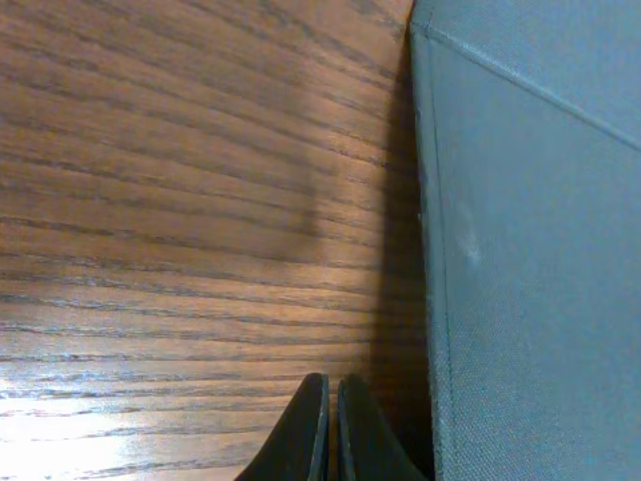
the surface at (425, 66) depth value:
4.5 in
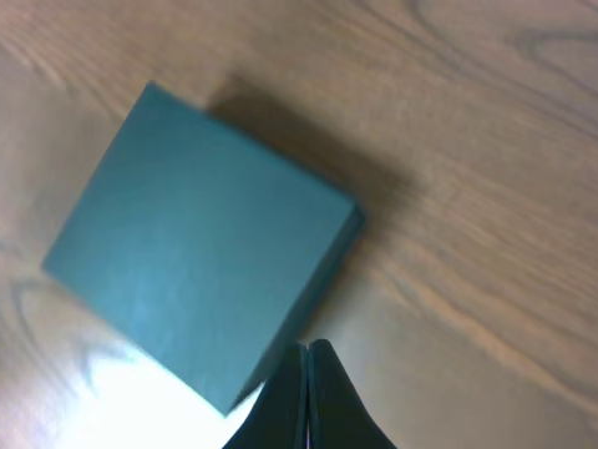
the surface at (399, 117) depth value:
14.2 in
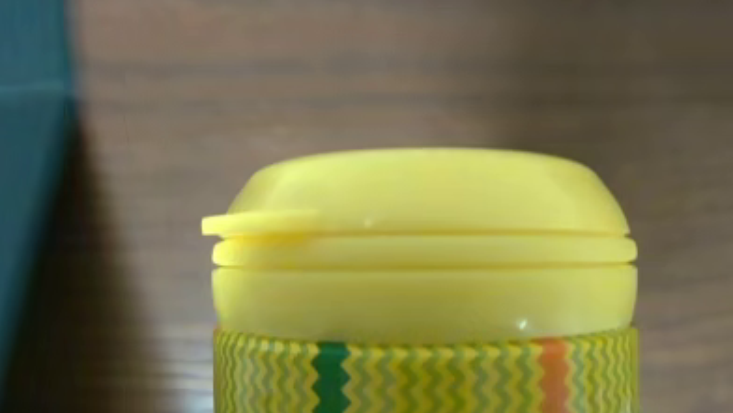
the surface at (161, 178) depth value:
8.1 in
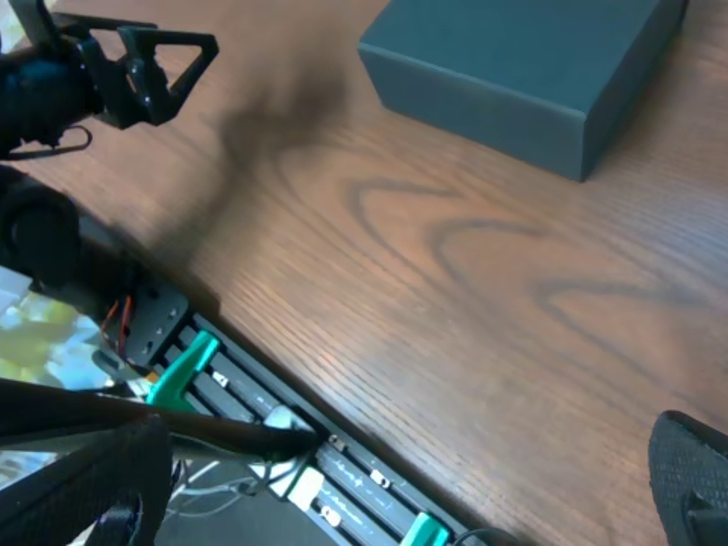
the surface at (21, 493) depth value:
2.7 in
